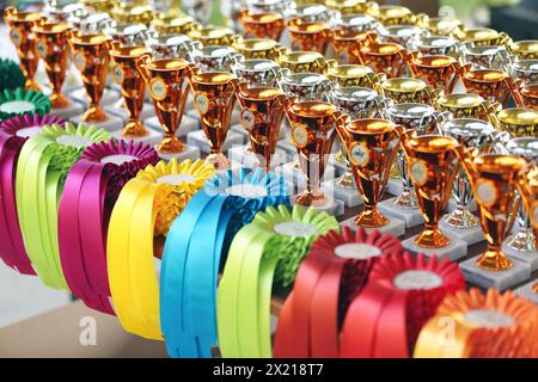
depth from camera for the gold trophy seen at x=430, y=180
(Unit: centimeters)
186 cm
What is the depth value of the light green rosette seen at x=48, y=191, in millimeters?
2104 mm
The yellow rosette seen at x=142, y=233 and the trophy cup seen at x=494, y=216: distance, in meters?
0.44 m
